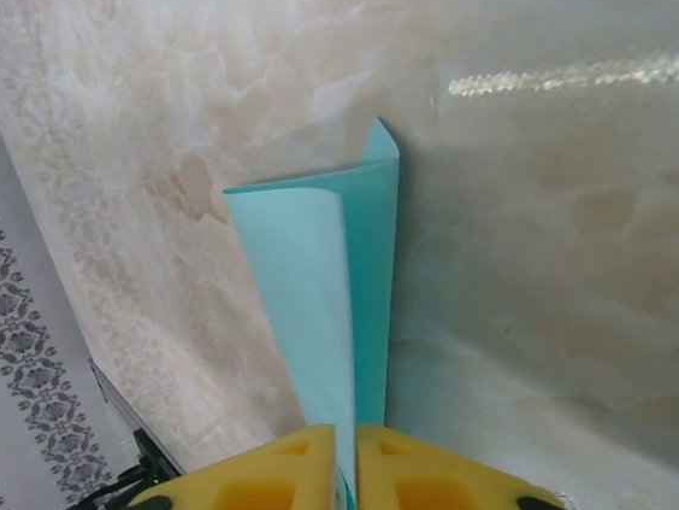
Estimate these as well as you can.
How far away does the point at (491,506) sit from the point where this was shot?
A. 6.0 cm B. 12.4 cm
A
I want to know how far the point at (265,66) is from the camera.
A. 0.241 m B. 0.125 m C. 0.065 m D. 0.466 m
B
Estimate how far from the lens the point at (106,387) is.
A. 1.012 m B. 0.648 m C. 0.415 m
B
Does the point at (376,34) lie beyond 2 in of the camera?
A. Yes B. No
A
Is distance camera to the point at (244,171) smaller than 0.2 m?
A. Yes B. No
A
